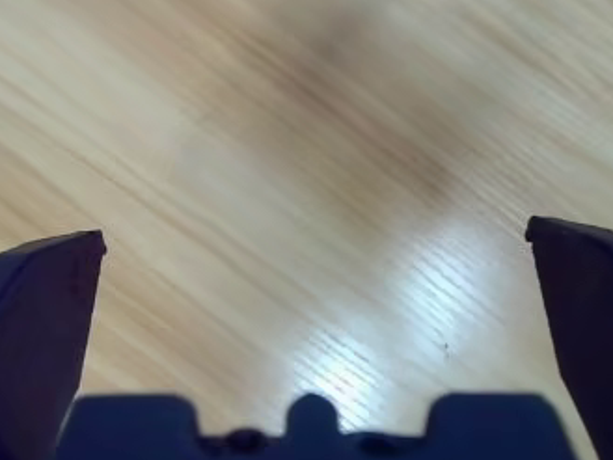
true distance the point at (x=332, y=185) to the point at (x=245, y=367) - 9.7 centimetres
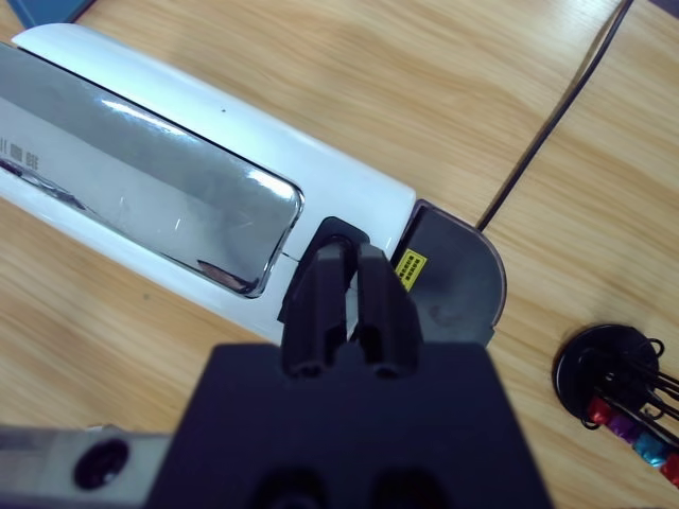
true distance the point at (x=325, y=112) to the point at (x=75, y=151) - 25.1 centimetres
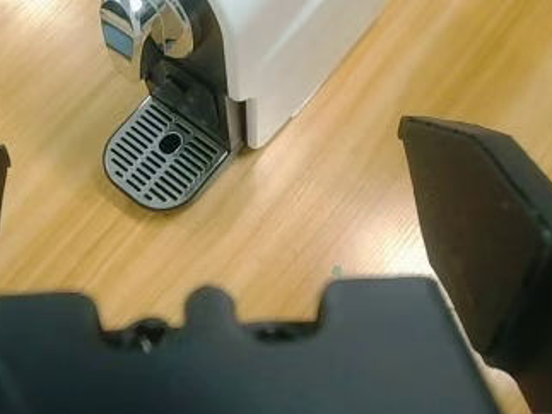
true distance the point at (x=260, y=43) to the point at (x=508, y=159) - 19.9 centimetres
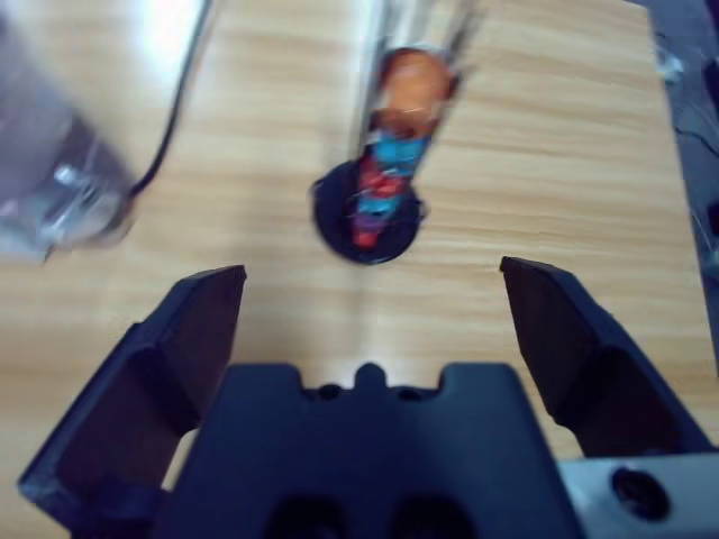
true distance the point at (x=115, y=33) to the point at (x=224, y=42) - 11.4 centimetres
